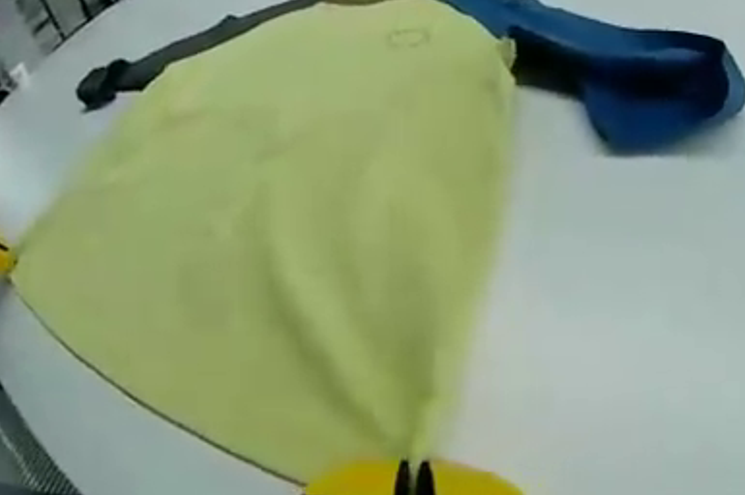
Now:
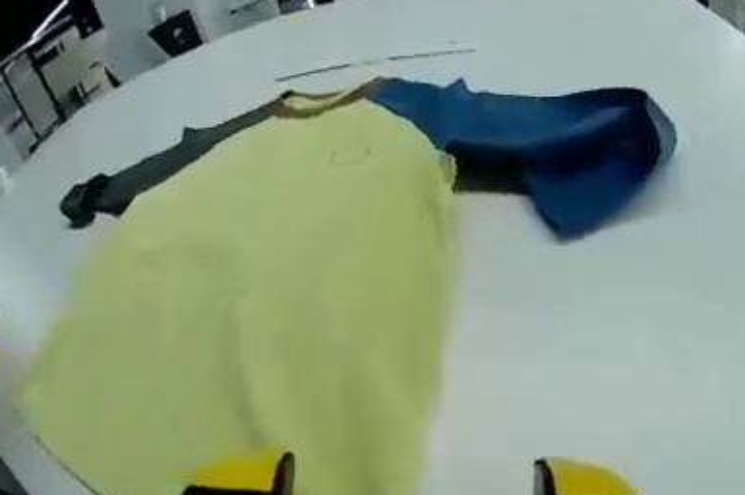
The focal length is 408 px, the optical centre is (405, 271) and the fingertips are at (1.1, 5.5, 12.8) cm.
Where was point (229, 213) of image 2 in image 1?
[263, 88]
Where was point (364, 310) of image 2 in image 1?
[410, 189]
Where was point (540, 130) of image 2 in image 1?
[608, 52]
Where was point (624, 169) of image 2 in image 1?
[686, 108]
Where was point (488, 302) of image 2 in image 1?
[540, 200]
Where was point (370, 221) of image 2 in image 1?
[423, 103]
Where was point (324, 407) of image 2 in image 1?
[364, 284]
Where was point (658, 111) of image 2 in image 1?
[733, 64]
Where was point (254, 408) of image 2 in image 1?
[283, 285]
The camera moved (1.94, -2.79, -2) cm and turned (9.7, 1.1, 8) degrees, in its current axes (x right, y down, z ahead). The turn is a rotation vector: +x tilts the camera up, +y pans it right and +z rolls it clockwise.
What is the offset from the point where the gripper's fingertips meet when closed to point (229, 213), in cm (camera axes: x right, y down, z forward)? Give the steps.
Match in image 1: (263, 88)
Lens distortion: too large to triangulate
Depth by eye ≈ 30.3 cm
Right of the camera ≈ -14.1 cm
Down from the camera ≈ -4.6 cm
Offset = (right, down, depth) - fingertips = (-14.1, -4.6, 30.3) - (1.1, 5.5, 12.8) = (-15.2, -10.1, 17.5) cm
If I closed now, would that point be between the fingertips? no
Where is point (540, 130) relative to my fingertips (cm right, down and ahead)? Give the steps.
Match in image 1: (608, 52)
Lens distortion: too large to triangulate
Depth by eye ≈ 28.2 cm
Right of the camera ≈ 10.2 cm
Down from the camera ≈ -10.6 cm
Offset = (right, down, depth) - fingertips = (10.2, -10.6, 28.2) - (1.1, 5.5, 12.8) = (9.1, -16.1, 15.4) cm
If I closed now, would that point be between the fingertips? no
